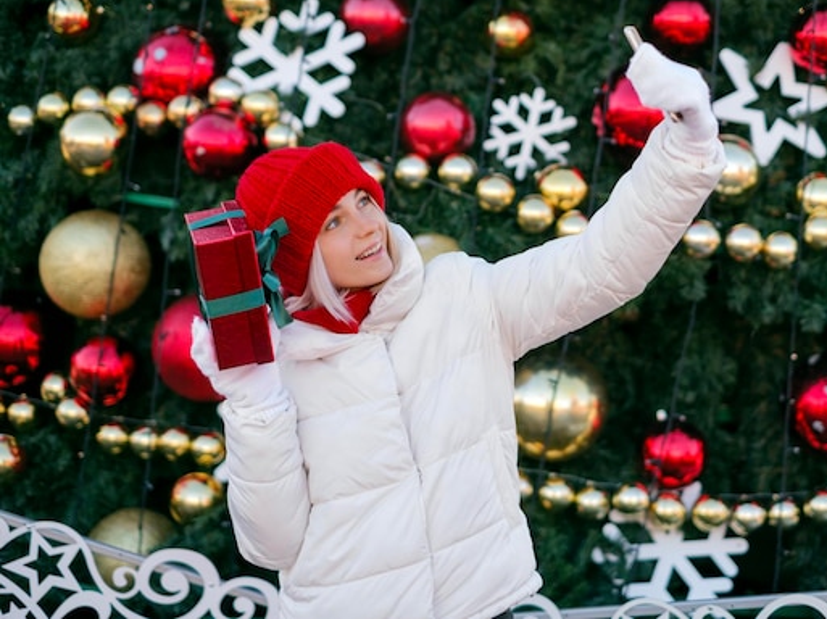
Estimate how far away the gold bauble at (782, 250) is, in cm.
296.7
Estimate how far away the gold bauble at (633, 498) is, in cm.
296.7
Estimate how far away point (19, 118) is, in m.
3.223
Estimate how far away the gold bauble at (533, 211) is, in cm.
296.9
